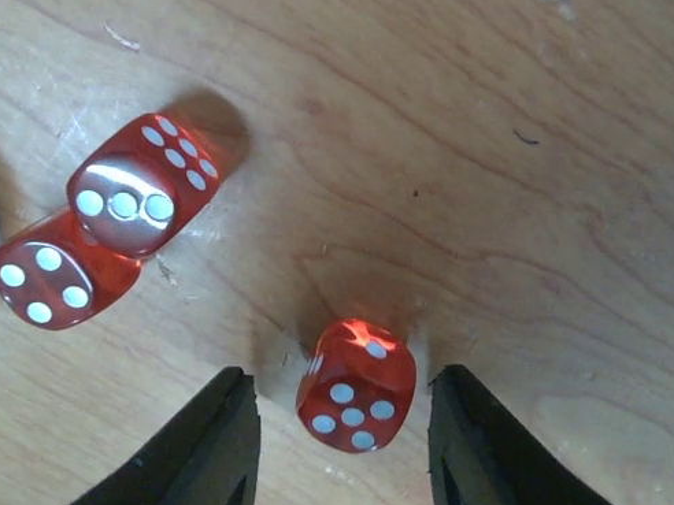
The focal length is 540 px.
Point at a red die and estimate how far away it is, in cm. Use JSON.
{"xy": [356, 387], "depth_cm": 8.3}
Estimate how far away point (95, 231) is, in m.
0.076
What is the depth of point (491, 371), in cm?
9.8
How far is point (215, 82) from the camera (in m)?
0.083
